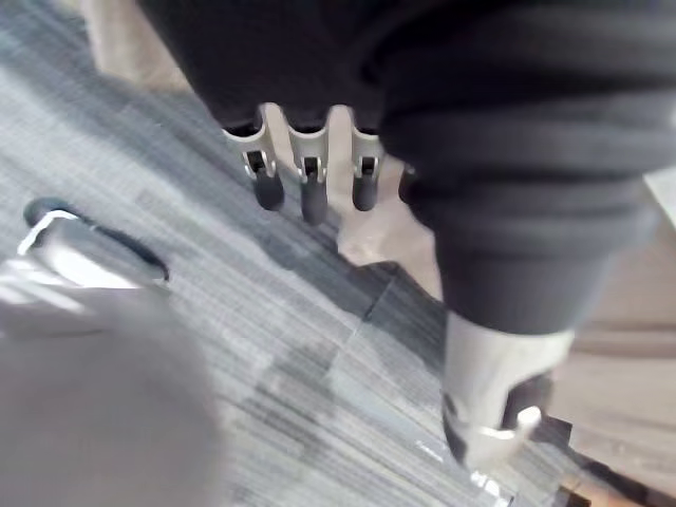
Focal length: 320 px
The z-distance from the camera to the surface at (343,31) is 0.057 m.
The camera's distance to the surface at (26,164) comes out to 0.461 m.
Measured from the camera, the surface at (184,51) is 0.070 m away.
The distance from the camera to the surface at (315,362) is 0.599 m.
The distance from the camera to the surface at (467,377) is 0.076 m.
Of the surface at (531,360) and the surface at (214,220), the more distant from the viewpoint is the surface at (214,220).
